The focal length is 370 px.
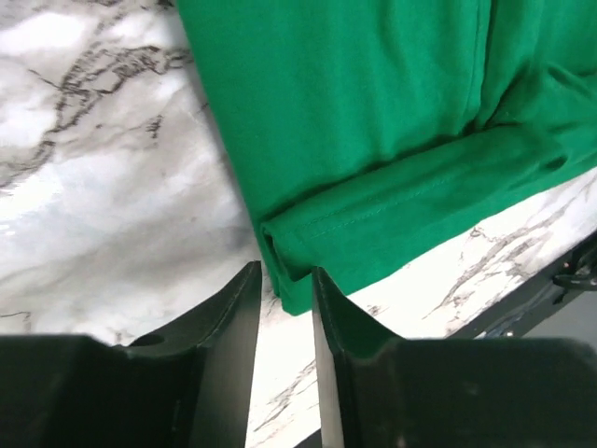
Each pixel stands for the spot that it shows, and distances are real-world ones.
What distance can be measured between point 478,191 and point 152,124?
14.2 cm

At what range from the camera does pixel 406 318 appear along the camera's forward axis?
0.896ft

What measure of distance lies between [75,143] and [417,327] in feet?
0.865

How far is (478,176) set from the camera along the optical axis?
170mm

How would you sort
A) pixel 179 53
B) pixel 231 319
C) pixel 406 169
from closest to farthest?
1. pixel 231 319
2. pixel 179 53
3. pixel 406 169

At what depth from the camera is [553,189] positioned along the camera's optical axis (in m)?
0.270

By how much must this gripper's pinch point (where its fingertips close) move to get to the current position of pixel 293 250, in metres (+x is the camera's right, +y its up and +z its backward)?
(0.003, 0.010, -0.004)

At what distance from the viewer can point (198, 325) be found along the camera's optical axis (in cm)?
8.5

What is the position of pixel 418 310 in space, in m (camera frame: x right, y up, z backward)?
(0.088, -0.062, -0.274)

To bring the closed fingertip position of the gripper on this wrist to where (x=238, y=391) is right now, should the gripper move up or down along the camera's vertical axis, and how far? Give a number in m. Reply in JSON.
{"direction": "down", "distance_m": 0.025}

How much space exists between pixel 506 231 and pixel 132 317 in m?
0.257

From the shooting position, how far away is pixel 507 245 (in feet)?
0.933

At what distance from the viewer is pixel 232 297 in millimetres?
105

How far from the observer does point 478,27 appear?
5.57 inches

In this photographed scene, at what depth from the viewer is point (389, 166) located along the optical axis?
162 millimetres

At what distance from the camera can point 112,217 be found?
0.418 feet

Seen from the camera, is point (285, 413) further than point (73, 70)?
Yes

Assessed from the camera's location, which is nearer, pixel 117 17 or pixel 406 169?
pixel 117 17

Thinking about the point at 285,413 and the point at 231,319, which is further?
the point at 285,413

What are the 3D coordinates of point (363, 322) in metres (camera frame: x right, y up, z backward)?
(0.015, -0.022, -0.087)

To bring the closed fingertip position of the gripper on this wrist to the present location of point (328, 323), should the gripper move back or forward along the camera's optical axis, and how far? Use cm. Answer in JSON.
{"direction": "back", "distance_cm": 6.3}

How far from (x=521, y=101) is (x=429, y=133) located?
0.046 m

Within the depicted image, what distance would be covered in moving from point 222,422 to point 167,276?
8.6 centimetres

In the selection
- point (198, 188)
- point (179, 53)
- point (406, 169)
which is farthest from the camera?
point (406, 169)

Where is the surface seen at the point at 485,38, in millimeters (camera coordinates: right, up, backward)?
(75, 77, -147)

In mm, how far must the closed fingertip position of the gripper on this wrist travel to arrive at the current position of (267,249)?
13

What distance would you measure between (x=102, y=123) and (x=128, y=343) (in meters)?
0.099
